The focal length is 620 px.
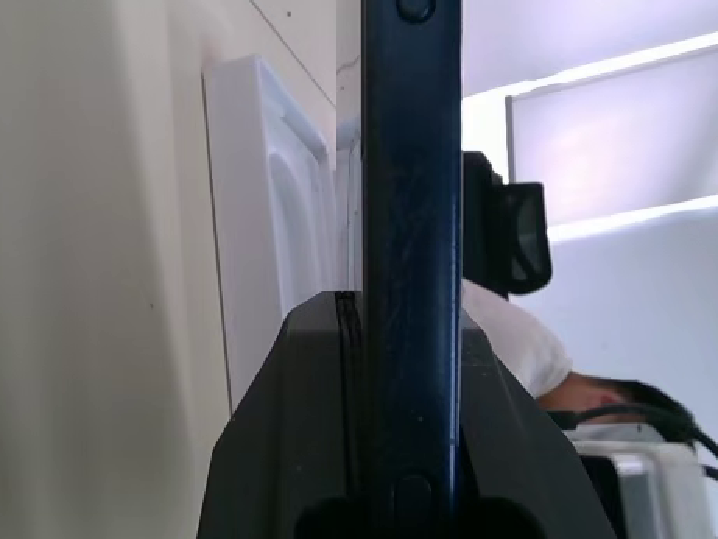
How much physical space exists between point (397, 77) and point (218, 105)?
21.0cm

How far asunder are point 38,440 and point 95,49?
0.119m

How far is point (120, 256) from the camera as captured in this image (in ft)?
0.574

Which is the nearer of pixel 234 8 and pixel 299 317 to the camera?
pixel 299 317

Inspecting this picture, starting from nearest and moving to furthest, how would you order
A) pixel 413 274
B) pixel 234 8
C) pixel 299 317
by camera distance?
pixel 413 274, pixel 299 317, pixel 234 8

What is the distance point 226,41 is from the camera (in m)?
0.297

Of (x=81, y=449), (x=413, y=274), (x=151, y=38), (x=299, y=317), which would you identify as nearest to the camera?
(x=413, y=274)

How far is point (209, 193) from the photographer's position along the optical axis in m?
0.249

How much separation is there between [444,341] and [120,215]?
145mm

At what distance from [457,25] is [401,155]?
0.015 meters

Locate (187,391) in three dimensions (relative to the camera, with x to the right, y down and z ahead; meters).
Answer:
(-0.056, 0.040, 0.199)

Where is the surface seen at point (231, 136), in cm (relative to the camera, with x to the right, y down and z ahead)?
(-5.4, -5.6, 25.3)

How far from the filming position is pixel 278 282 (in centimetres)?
24.6

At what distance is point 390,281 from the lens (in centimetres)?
6.1

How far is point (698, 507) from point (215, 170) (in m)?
0.208

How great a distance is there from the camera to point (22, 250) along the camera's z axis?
135mm

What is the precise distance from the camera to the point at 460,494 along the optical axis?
6.3 cm

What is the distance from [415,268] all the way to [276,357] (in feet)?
0.077

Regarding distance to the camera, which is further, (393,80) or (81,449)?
(81,449)

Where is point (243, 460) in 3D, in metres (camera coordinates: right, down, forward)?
(-0.012, 0.020, 0.064)

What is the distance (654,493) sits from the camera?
7.73 inches

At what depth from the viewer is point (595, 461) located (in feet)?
0.677
